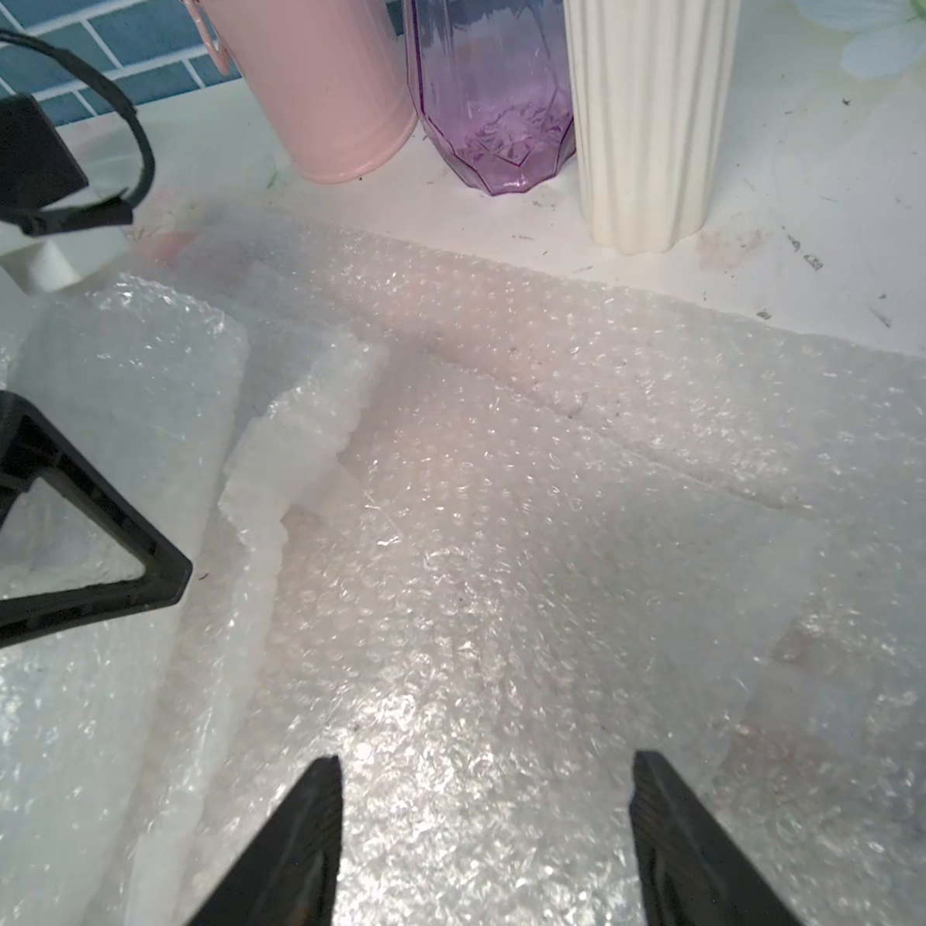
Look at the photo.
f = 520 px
With the camera at the origin and axes x right, y down, z forward, what are the coordinates of the pink cup in inches?
-3.1, -8.1, 10.8
